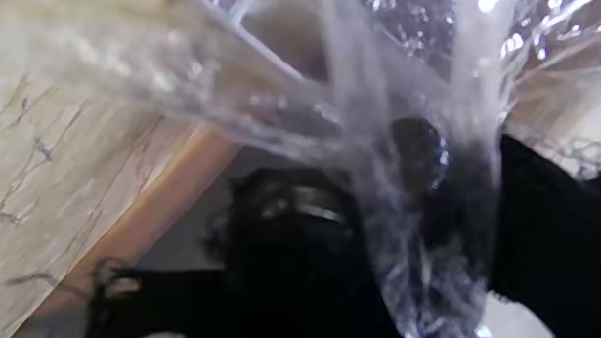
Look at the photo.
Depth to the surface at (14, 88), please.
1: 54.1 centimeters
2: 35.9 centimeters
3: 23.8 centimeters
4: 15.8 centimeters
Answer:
3
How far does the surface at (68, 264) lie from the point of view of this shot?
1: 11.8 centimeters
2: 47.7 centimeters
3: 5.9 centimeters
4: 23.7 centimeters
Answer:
2
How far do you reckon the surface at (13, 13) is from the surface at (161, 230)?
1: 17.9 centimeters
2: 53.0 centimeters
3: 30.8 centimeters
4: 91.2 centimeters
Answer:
3
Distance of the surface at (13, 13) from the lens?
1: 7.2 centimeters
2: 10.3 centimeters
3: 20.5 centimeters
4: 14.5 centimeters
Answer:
3
